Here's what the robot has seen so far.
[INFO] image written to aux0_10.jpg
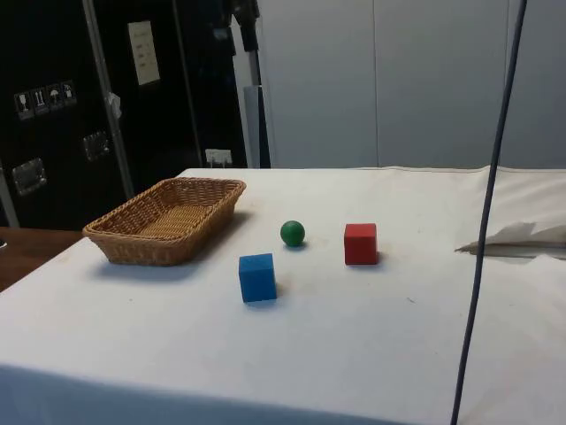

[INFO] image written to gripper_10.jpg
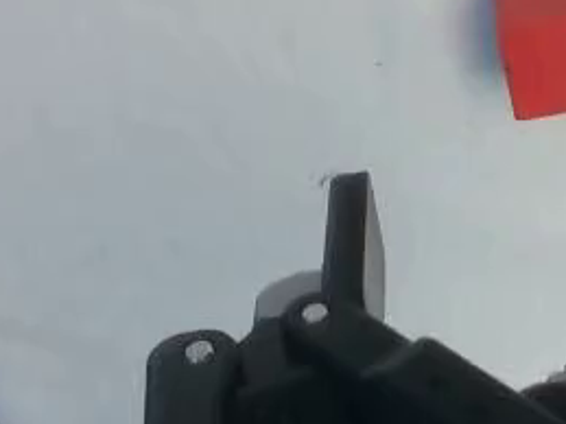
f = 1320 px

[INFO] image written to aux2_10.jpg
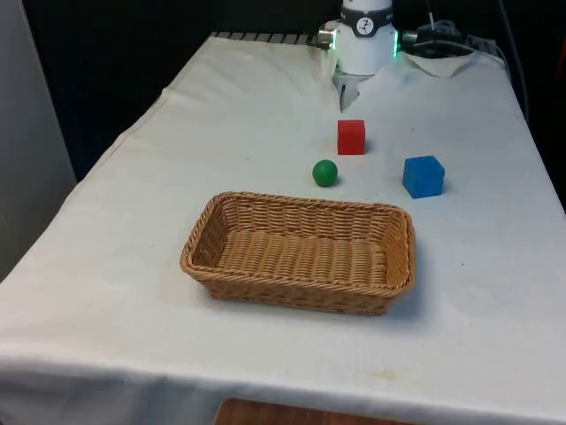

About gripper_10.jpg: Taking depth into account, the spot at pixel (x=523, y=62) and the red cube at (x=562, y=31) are 21 mm apart.
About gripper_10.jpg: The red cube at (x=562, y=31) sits 540 mm from the camera.
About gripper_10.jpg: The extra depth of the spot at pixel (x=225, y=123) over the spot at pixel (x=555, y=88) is 94 mm.
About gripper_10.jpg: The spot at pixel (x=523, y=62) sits 551 mm from the camera.
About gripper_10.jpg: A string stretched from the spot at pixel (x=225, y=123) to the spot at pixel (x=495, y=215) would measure 142 mm.
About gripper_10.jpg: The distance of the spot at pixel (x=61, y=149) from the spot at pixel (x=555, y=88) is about 250 mm.
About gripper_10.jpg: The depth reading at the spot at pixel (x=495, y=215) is 674 mm.
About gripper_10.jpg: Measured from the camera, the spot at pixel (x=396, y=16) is 603 mm away.
